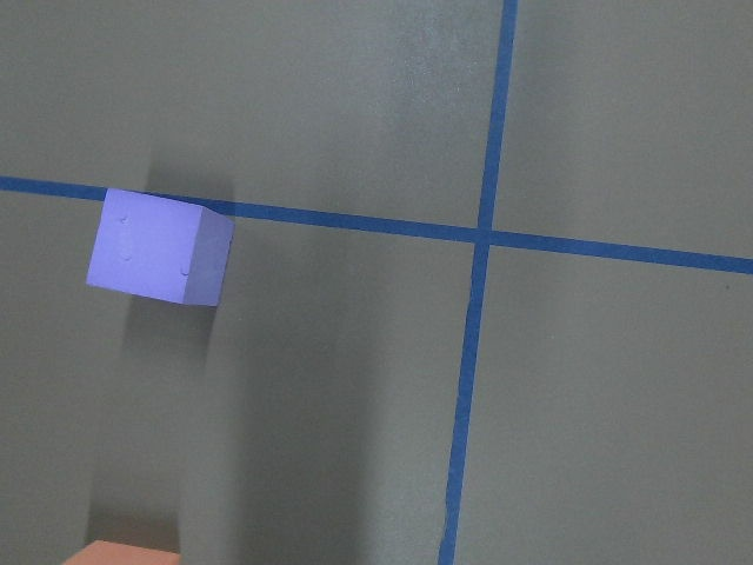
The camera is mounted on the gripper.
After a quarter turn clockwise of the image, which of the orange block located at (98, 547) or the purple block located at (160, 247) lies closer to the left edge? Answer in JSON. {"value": "the orange block"}
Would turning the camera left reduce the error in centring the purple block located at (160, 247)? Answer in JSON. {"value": "yes"}
